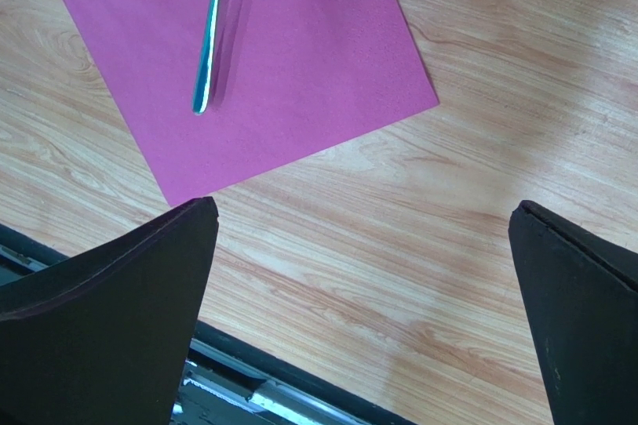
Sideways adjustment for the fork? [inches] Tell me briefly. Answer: Just about 3.5 inches left.
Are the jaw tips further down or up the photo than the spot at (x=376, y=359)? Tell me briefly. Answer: The jaw tips are further up in the photo.
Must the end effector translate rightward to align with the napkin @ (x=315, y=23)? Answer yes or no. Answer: no
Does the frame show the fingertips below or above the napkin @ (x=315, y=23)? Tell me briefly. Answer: The fingertips appear below the napkin @ (x=315, y=23) in the frame.
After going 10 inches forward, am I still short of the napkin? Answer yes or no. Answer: no
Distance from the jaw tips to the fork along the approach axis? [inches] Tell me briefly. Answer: 6.4 inches or so.
